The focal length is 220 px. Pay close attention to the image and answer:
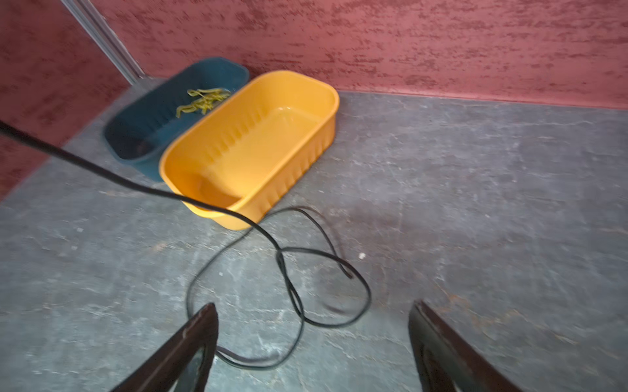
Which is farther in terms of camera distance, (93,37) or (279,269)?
(93,37)

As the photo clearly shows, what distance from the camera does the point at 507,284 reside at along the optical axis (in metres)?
0.217

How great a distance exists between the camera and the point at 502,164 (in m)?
0.285

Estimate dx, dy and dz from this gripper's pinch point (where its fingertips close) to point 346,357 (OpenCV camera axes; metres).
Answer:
(0.035, 0.097, 0.113)

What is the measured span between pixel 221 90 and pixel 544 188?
529 mm

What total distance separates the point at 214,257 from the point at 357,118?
29.5 cm

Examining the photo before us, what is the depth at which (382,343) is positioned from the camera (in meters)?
0.209

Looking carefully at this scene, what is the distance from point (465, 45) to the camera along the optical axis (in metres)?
0.322

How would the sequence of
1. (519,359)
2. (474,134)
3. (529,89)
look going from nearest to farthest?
1. (519,359)
2. (474,134)
3. (529,89)

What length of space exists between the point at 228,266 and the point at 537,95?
51.0cm

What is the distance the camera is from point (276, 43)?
420mm

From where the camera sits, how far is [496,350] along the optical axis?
7.58 inches

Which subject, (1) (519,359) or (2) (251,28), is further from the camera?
(2) (251,28)

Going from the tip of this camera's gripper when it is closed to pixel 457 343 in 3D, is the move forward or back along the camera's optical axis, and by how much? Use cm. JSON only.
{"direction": "back", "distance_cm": 2.4}

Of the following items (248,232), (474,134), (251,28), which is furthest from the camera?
(251,28)

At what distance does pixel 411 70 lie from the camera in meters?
0.375

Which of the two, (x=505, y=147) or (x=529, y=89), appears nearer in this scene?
(x=505, y=147)

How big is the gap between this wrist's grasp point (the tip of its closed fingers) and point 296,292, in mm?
160

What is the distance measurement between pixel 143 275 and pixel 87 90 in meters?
0.545

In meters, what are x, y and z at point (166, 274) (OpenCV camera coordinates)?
(-0.182, 0.101, 0.281)

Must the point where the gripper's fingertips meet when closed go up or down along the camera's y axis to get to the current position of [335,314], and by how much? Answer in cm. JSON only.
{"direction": "down", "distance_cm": 6.9}

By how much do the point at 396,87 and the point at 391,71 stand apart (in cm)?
3.1

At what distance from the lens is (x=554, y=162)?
0.900ft

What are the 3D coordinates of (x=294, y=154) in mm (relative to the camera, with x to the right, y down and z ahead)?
(-19, -40, 265)

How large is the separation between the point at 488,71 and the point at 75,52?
854mm

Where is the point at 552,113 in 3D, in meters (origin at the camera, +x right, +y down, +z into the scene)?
(0.343, -0.102, 0.312)

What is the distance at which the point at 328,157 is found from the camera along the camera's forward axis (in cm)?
33.9
